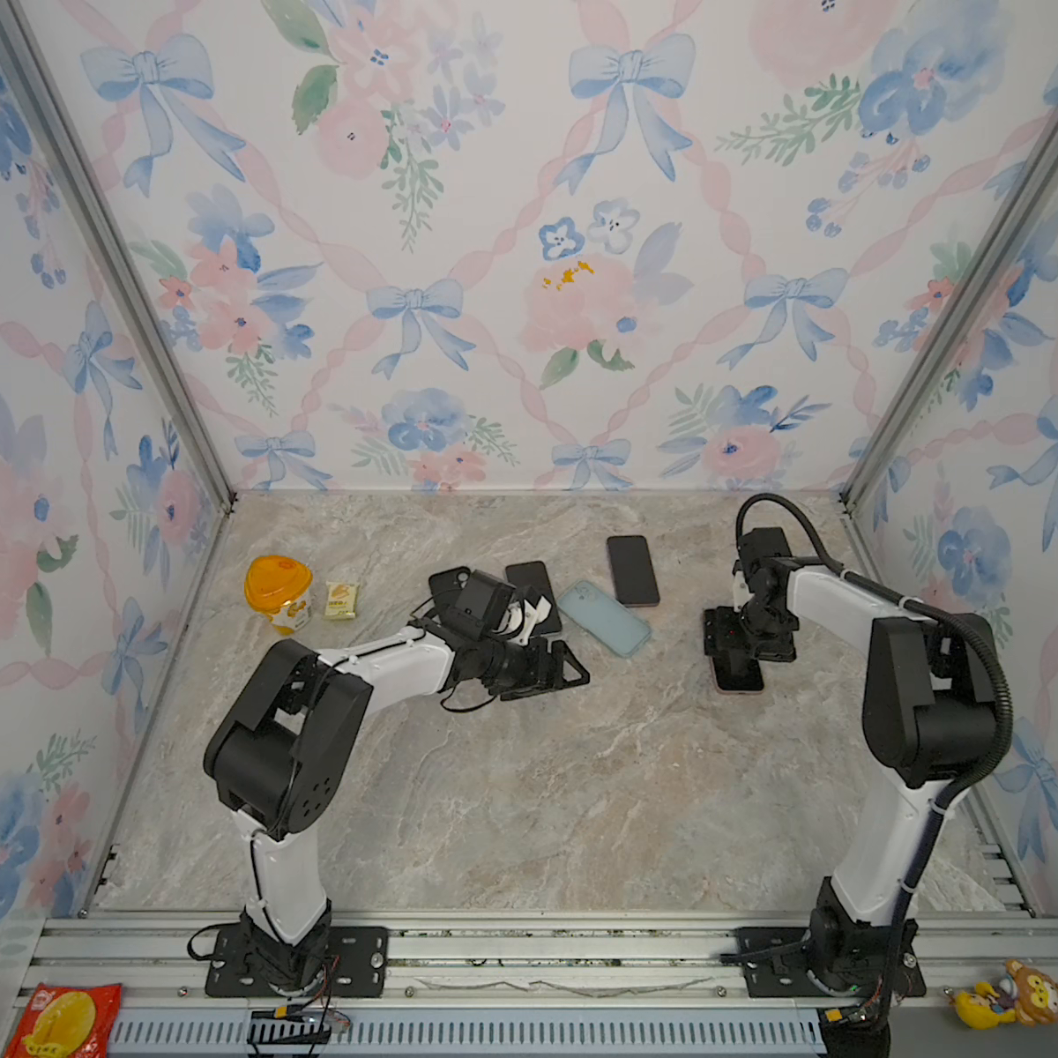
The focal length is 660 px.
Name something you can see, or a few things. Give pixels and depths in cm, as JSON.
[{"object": "small yellow snack packet", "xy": [339, 599], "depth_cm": 106.4}, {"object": "aluminium rail frame", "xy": [584, 984], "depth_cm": 74.5}, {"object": "black phone", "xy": [635, 584], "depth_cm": 109.7}]
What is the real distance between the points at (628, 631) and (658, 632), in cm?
4.7
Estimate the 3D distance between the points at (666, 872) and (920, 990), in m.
0.29
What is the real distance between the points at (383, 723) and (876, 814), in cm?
62.0
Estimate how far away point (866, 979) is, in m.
0.70
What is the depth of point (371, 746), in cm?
92.7
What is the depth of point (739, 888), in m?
0.81
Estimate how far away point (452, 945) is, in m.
0.78
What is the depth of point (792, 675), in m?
1.00
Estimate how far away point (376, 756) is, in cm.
91.8
